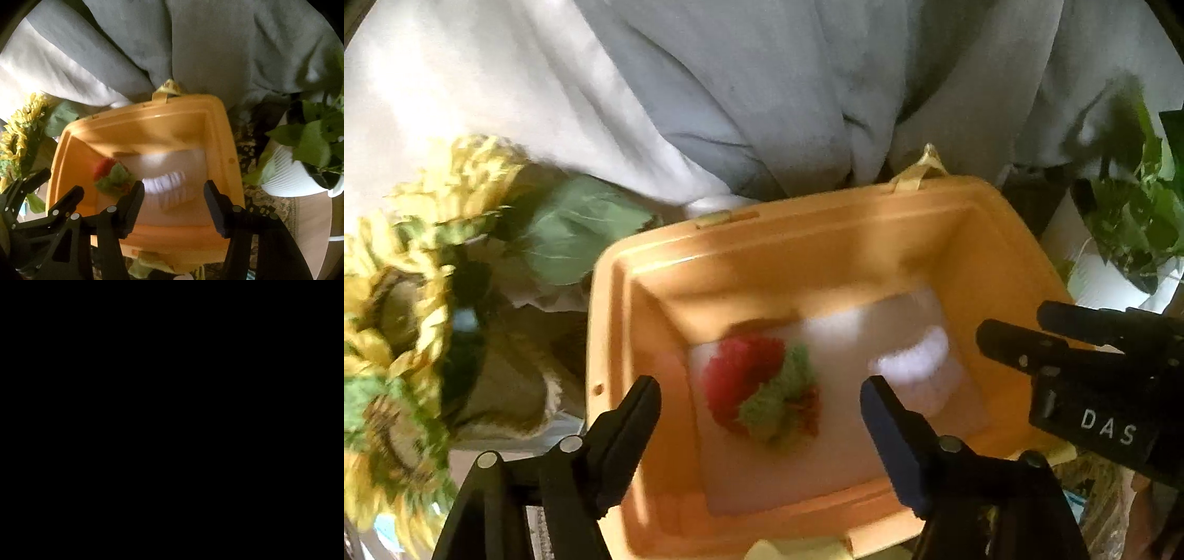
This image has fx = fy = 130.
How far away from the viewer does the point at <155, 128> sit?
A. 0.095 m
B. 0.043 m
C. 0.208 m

C

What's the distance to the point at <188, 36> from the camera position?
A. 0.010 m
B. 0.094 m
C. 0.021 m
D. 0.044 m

B

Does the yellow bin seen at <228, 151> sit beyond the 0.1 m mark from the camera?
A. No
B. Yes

B

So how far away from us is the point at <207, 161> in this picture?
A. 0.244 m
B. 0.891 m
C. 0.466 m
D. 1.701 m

A

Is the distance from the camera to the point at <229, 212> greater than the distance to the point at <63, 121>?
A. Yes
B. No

B

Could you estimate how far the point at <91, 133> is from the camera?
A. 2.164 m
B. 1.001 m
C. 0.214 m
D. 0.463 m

C

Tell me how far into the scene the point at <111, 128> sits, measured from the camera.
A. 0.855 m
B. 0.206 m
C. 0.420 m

B

